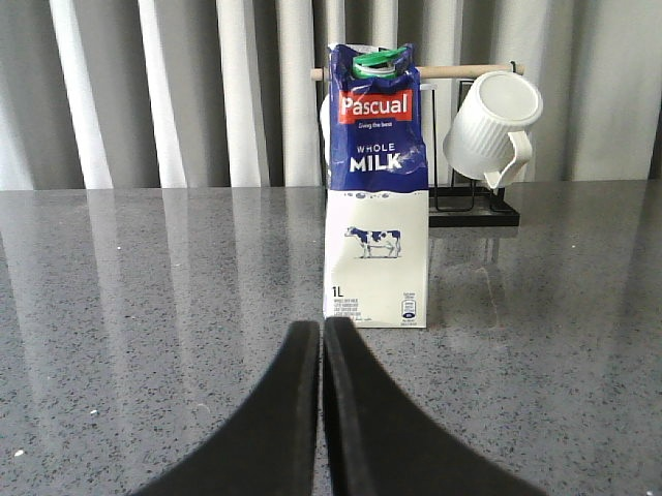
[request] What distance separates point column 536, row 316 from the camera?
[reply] 38.9 cm
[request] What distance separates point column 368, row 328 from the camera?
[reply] 37.7 cm
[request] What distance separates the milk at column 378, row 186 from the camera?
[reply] 33.1 cm
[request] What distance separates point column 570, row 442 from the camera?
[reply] 26.9 cm
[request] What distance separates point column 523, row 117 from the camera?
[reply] 51.2 cm
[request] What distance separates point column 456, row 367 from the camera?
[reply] 33.1 cm
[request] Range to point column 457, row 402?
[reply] 29.9 cm
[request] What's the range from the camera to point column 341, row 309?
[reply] 36.7 cm
